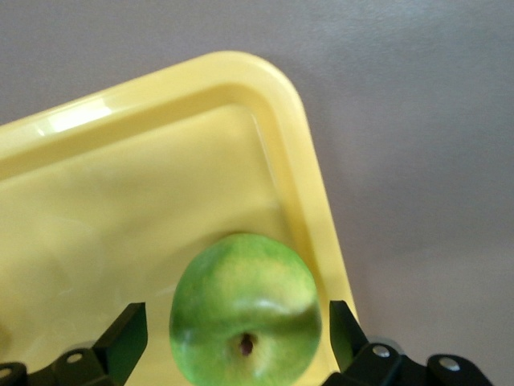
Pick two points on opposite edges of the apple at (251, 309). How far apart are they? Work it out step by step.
Real span ≈ 7.1 cm
Edge pixels: (171, 309), (320, 309)
Span in pixels = 320 − 171 = 149 px
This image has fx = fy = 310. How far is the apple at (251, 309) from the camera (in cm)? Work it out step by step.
Depth = focal length × real span / span in pixels = 310 × 7.1 / 149 = 14.8 cm
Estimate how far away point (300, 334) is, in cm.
14.2
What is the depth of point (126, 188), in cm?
18.6
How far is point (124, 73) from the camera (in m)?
0.17
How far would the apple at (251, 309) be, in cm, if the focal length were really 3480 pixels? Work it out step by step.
Depth = focal length × real span / span in pixels = 3480 × 7.1 / 149 = 165.8 cm
